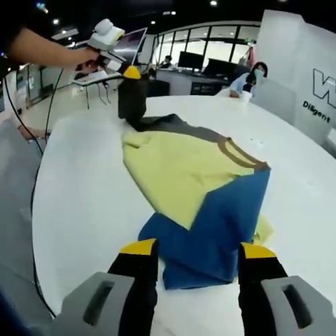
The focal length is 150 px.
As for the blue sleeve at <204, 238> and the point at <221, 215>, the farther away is the point at <221, 215>.
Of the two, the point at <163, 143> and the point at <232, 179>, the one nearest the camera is the point at <232, 179>.
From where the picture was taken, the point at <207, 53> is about 326.6 centimetres away.
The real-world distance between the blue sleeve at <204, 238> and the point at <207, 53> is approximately 474.1 centimetres.
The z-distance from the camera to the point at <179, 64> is 231.8 centimetres.
